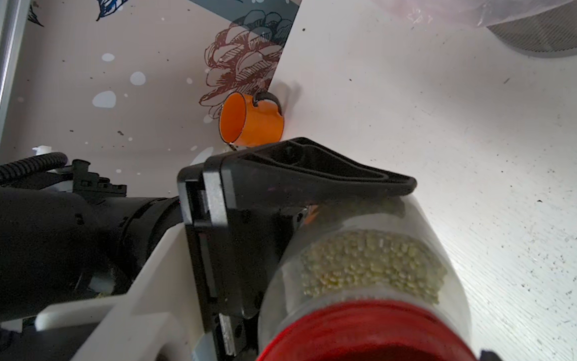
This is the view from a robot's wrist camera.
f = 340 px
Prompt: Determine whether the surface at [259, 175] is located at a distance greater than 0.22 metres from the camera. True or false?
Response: false

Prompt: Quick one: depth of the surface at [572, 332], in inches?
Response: 11.0 inches

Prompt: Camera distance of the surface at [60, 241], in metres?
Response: 0.184 metres

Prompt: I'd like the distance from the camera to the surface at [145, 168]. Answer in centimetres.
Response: 74.9 centimetres

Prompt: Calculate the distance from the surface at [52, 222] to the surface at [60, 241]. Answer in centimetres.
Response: 0.9 centimetres

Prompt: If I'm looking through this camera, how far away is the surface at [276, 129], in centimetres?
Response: 63.9 centimetres

